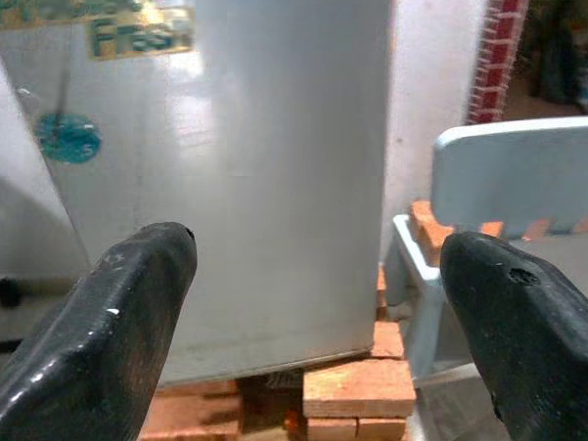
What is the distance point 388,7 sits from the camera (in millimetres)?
421

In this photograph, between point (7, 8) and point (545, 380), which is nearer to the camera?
point (545, 380)

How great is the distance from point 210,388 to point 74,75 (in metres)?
0.69

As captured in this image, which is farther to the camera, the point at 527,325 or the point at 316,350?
the point at 316,350

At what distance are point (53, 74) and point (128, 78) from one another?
0.256ft

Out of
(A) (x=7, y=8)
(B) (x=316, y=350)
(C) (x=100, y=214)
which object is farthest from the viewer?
(B) (x=316, y=350)

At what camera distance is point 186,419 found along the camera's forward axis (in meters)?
0.82

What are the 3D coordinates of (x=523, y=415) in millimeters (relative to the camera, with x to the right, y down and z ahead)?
(42, 35, 71)

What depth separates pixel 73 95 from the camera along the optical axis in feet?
1.42

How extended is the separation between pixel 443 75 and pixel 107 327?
93.0 centimetres

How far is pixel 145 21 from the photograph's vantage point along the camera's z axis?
39.8 cm

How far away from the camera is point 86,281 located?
69 millimetres

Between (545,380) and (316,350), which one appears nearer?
(545,380)

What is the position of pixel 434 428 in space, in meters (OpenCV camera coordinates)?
(0.295, 0.437, 0.822)

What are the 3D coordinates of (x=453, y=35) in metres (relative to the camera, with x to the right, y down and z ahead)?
(0.330, -0.383, 0.817)

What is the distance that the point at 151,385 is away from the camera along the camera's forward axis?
7.8 cm

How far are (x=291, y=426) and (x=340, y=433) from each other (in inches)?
5.30

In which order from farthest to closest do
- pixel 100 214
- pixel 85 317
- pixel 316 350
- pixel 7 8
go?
pixel 316 350, pixel 100 214, pixel 7 8, pixel 85 317

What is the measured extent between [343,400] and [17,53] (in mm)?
705

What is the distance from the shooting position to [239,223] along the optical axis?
534mm

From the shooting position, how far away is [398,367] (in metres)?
0.76

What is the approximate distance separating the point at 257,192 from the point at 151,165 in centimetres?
13.4

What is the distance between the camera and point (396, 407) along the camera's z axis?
72.5cm
